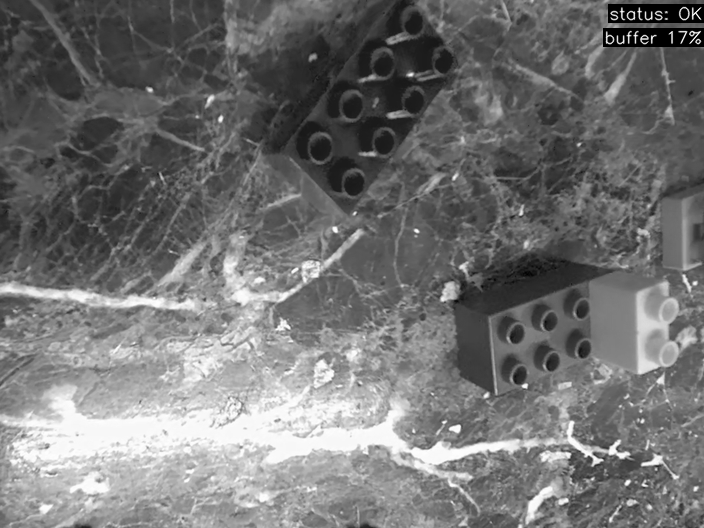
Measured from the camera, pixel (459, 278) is 23 cm away.
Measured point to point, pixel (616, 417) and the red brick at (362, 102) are 21 cm apart.
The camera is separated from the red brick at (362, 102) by 17 cm.
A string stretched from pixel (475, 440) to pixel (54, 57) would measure 22 cm.
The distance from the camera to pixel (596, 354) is 24 cm.
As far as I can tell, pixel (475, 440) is 25 cm from the camera.
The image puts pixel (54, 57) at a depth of 14 cm.
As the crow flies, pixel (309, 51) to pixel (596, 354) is 16 cm.
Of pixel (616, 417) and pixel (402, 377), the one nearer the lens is pixel (402, 377).
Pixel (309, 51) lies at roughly 18 cm from the camera.
